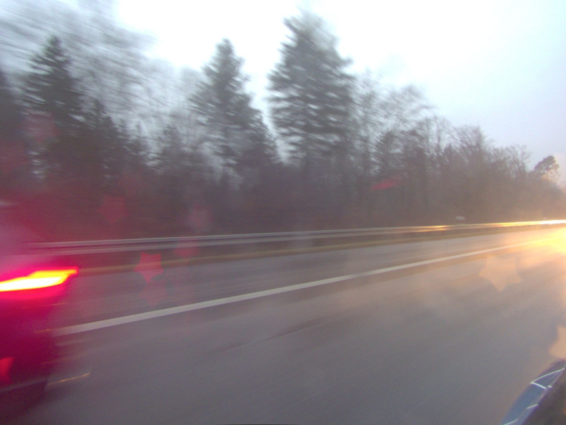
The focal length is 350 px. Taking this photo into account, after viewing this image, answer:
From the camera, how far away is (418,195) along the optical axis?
6134 cm

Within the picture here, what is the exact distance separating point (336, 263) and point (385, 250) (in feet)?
13.7

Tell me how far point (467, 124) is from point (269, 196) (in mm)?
63289

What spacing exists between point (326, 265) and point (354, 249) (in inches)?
188

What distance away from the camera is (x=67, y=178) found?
69.8 ft

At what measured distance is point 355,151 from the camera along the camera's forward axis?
46.6m

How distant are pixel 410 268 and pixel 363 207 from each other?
43.4 meters

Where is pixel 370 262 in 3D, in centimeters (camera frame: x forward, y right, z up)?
(1056, 256, -142)

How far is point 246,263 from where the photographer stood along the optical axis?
10.2 metres

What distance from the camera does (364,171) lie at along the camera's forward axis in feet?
168

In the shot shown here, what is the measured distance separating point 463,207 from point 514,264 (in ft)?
127

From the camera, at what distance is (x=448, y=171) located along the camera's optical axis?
46.4 meters

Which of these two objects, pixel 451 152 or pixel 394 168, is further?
pixel 394 168

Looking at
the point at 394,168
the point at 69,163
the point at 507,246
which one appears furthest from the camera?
the point at 394,168

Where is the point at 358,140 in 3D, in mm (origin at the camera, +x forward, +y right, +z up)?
(47821, 10044, 9276)

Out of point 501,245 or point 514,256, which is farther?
point 501,245

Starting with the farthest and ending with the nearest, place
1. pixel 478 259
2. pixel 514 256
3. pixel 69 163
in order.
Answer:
pixel 69 163 > pixel 514 256 > pixel 478 259

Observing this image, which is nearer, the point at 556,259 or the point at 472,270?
the point at 472,270

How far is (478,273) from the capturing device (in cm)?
892

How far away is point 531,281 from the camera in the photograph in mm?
7983

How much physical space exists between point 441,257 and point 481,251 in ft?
10.4

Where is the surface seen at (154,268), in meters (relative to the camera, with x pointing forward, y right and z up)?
(8.98, -3.36, -1.42)

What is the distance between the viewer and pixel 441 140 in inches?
2909
